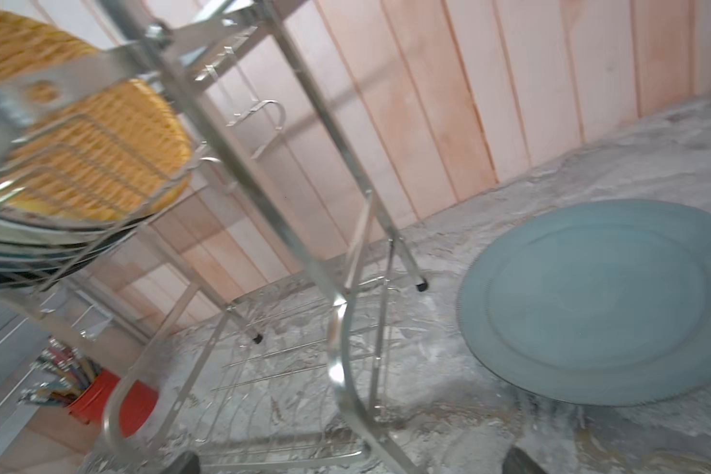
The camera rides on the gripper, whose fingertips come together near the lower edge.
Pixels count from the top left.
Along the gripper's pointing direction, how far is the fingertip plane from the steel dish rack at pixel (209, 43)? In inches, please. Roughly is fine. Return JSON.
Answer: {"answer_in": 7}
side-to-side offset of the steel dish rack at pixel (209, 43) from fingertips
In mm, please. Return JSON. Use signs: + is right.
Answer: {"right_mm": -82}
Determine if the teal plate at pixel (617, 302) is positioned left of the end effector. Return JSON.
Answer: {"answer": false}
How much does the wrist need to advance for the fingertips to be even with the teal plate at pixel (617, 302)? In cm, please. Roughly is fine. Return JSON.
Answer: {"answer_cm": 19}
